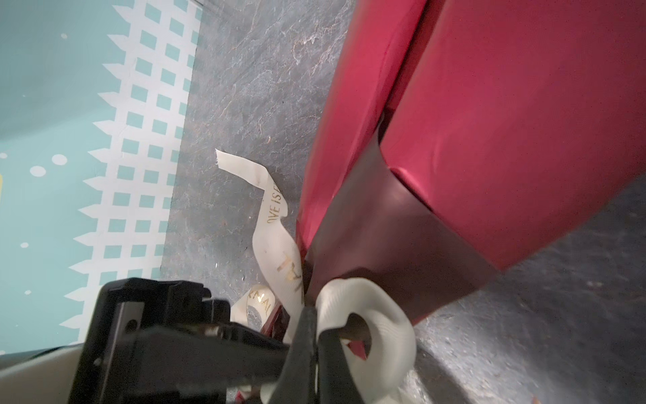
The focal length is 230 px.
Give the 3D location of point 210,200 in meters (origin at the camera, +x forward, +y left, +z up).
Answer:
(0.371, 0.175, -0.012)

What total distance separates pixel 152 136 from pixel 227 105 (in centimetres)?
34.1

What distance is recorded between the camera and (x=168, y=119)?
59.1 cm

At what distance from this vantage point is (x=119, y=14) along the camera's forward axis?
50.2 cm

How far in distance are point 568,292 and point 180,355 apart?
0.522 feet

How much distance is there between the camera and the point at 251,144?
0.30 metres

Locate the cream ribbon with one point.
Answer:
(276, 241)

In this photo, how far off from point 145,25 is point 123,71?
0.12 m

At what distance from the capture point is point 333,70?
0.20 m

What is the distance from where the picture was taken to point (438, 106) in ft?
0.23

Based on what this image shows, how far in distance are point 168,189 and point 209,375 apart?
2.092ft

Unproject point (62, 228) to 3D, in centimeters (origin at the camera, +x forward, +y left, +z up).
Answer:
(48.4, 54.5, -7.1)

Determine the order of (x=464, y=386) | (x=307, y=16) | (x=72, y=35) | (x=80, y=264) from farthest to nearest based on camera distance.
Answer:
1. (x=80, y=264)
2. (x=72, y=35)
3. (x=307, y=16)
4. (x=464, y=386)

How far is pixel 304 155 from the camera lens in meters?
0.22

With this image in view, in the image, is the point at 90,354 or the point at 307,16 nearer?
the point at 90,354

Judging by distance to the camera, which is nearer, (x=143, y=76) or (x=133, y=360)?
(x=133, y=360)

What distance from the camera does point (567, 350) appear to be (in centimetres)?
9.2

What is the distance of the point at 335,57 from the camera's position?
0.20 meters
